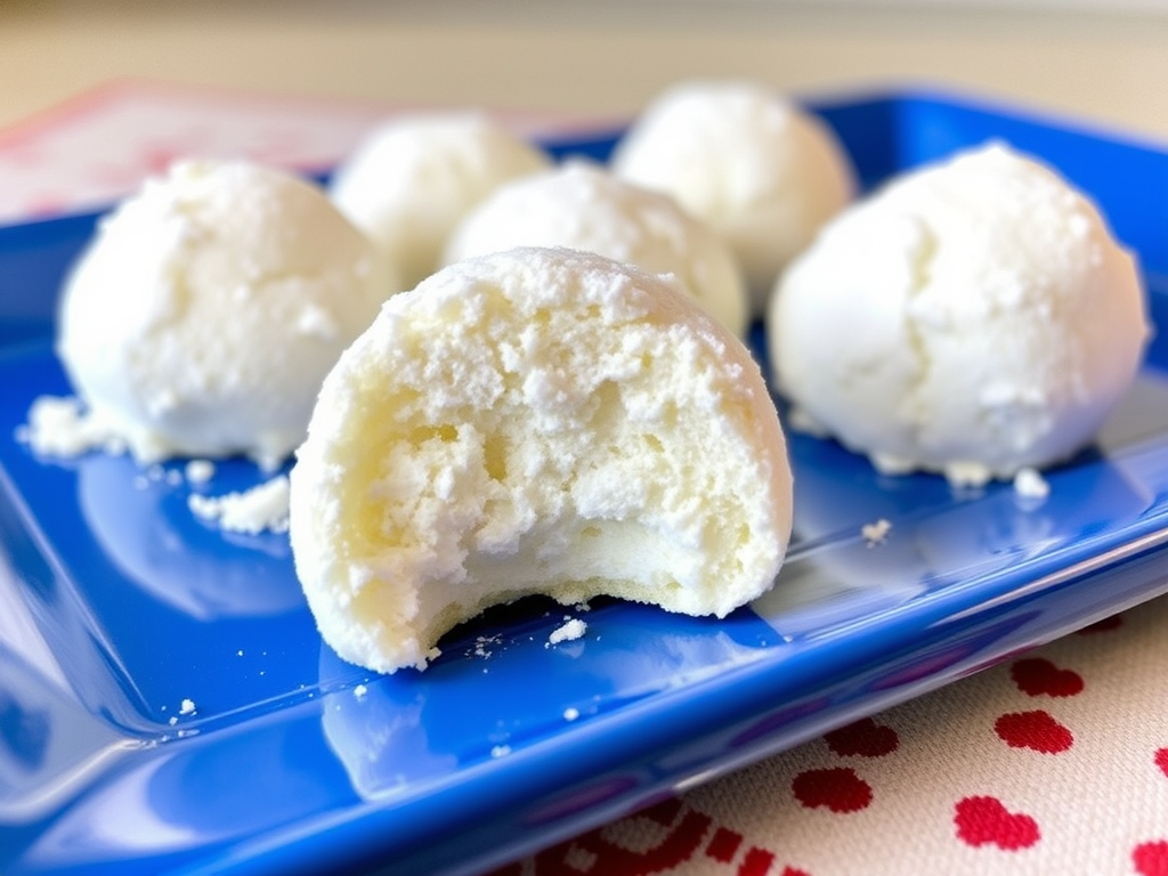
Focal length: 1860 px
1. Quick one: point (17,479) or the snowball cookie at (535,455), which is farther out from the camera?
Point (17,479) is the farther one.
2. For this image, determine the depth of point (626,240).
The depth is 16.9 centimetres.
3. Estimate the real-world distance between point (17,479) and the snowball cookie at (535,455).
About 5.7 centimetres, straight-line.
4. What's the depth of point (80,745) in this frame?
Approximately 13.1 centimetres.
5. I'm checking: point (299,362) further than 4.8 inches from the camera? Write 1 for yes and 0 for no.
1
